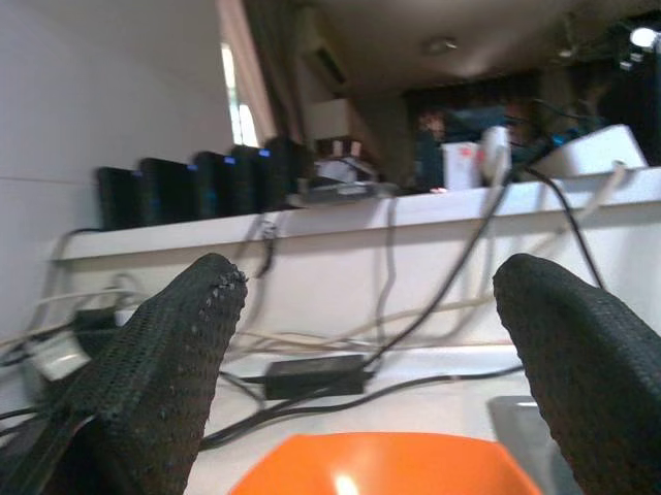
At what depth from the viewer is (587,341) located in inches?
2.67

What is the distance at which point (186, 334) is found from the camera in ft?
0.232

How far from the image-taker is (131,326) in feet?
0.227

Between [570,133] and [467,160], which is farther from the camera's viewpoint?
[467,160]

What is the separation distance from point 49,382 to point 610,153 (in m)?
0.708

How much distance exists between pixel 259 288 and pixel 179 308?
1.805 ft

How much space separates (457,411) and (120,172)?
2.094 feet

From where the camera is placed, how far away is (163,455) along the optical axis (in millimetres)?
64

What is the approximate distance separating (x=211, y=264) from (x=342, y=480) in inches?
10.43

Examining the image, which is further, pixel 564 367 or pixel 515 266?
pixel 515 266

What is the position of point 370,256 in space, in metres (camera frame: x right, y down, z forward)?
(0.049, 0.013, 0.570)

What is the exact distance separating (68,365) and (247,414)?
0.755ft

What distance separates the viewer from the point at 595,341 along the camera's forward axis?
0.066 meters

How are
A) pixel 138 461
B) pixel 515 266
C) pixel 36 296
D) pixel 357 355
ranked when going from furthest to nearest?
pixel 36 296 > pixel 357 355 > pixel 515 266 > pixel 138 461

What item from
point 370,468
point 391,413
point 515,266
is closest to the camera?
point 515,266

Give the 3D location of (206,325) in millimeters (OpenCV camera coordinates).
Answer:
(-24, 15, 78)

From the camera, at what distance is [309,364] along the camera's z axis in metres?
0.557

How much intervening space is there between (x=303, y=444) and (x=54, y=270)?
0.571 meters

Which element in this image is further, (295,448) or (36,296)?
(36,296)

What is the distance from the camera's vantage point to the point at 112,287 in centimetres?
63.9

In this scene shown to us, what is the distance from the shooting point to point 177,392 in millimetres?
67

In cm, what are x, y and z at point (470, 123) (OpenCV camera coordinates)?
(18.2, -16.5, 55.3)

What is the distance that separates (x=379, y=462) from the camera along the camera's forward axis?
0.991 feet
